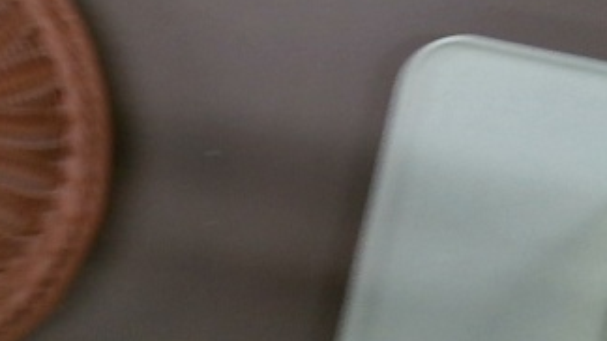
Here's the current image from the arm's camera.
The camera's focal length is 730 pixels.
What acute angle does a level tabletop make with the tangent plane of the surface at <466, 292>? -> 0 deg
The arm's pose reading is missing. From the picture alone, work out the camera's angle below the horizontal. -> 79 deg
